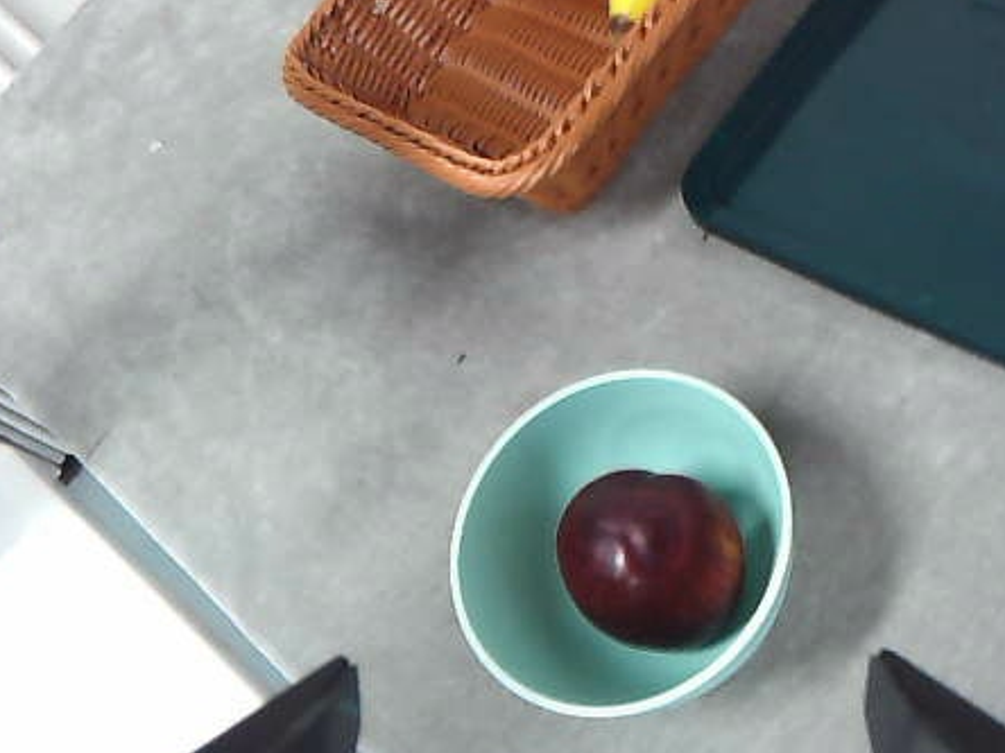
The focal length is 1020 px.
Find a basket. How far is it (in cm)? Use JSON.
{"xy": [460, 48], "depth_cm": 53.5}
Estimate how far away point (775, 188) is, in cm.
42.9
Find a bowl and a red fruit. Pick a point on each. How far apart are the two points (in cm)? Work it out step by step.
Bowl: pixel (662, 421), depth ≈ 36.9 cm
Red fruit: pixel (650, 546), depth ≈ 31.4 cm
Gap across the image ≈ 4.0 cm
Depth gap = 36.9 - 31.4 = 5.5 cm
Distance = √(gap across the image² + depth gap²) = √(4.0² + 5.5²) = 6.8 cm
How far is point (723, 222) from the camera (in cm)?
43.0
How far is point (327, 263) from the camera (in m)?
0.518
